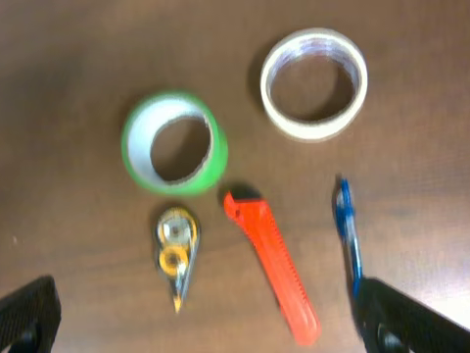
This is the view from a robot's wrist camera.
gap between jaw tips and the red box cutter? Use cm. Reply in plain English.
The red box cutter is 20.0 cm away.
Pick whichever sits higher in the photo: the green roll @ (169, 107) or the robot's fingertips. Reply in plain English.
The green roll @ (169, 107) is higher in the photo.
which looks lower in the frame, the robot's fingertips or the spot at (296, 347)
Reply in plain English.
In the frame, the spot at (296, 347) appears lower than the robot's fingertips.
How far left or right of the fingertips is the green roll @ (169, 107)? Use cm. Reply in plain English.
Roughly 3.9 cm left for the green roll.
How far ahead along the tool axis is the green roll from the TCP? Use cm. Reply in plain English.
Roughly 22.9 cm.
